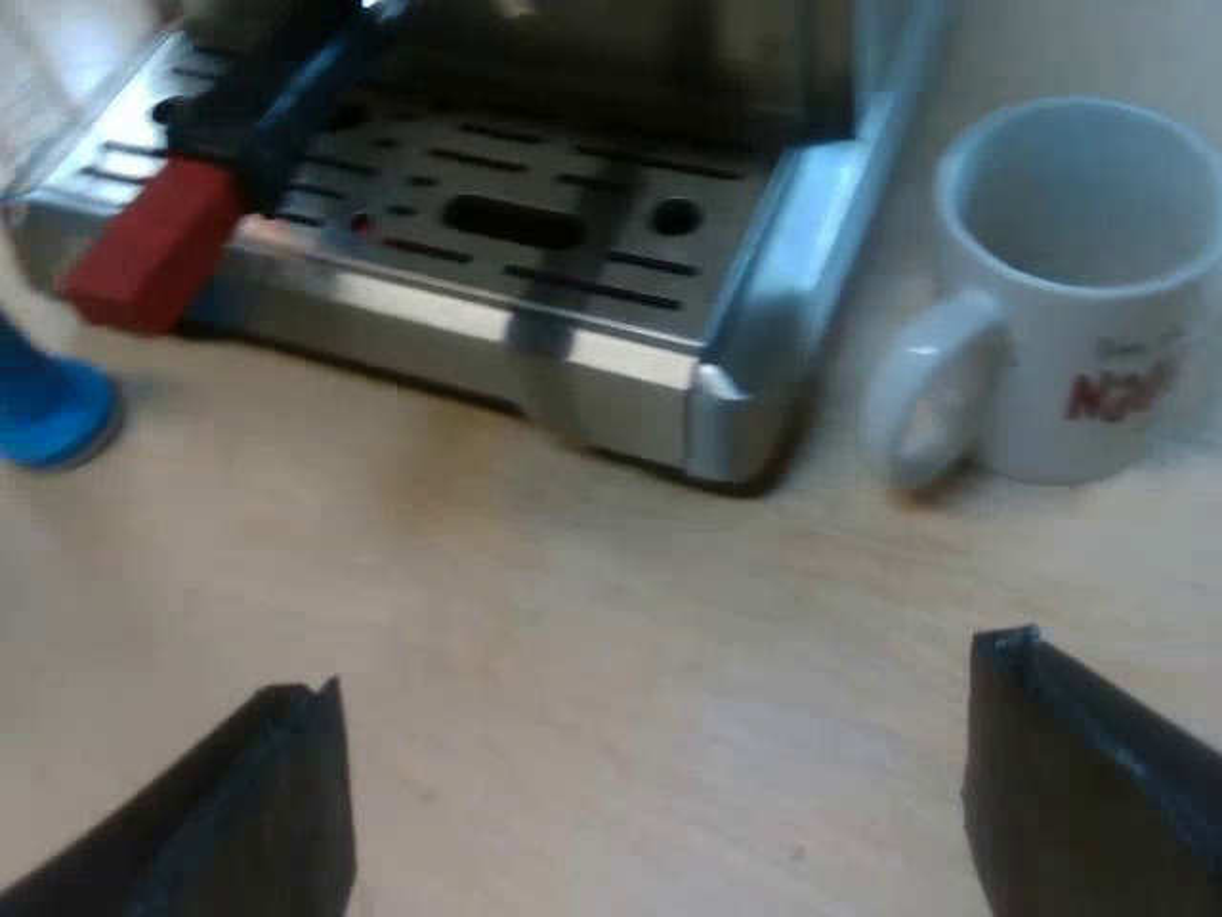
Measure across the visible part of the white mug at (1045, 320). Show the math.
Real size: about 12.0 cm
Edge pixels: (998, 471), (1115, 102)
Size in the image = sqrt((1115 - 998)^2 + (471 - 102)^2) = 387 px
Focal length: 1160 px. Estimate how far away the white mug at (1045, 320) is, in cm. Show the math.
Depth = focal length * real size / size in the image = 1160 * 12.0 / 387 = 36.0 cm
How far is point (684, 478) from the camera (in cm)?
41.7
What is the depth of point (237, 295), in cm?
43.8
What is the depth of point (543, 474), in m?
0.426
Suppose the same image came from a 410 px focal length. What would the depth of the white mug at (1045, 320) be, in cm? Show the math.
Depth = focal length * real size / size in the image = 410 * 12.0 / 387 = 12.7 cm
